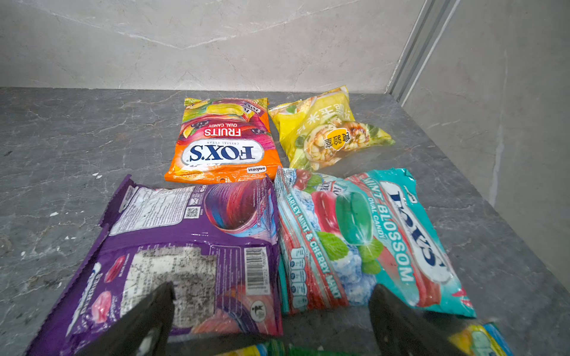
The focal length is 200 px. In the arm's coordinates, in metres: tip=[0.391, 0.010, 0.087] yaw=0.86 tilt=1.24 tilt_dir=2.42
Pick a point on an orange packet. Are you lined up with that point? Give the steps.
Orange packet: pixel (225, 144)
Where the gripper would land if lowered vertically: (271, 320)
Gap right in the picture ≈ -0.061 m
Gap up in the picture ≈ 0.165 m
Picture right, in the arm's axes = (cos(yaw), sin(yaw)) = (cos(0.86), sin(0.86)) = (0.652, 0.758)
Picture up, in the arm's axes = (-sin(yaw), cos(yaw)) = (-0.758, 0.652)
Move = gap right × picture right + gap up × picture up = -0.061 × (0.652, 0.758) + 0.165 × (-0.758, 0.652) = (-0.165, 0.061) m
Target = tip + move = (0.391, 0.010) + (-0.165, 0.061) = (0.226, 0.071) m
Distance to move = √((-0.165)² + 0.061²) = 0.176 m
Lined up (within 0.02 m)? 0.176 ≥ 0.02, so no
